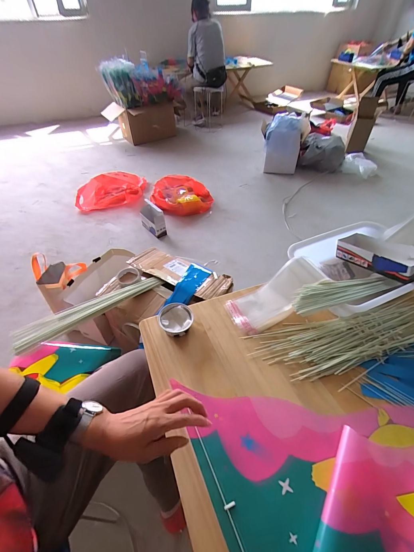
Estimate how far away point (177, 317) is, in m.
0.62
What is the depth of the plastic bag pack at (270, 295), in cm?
66.1
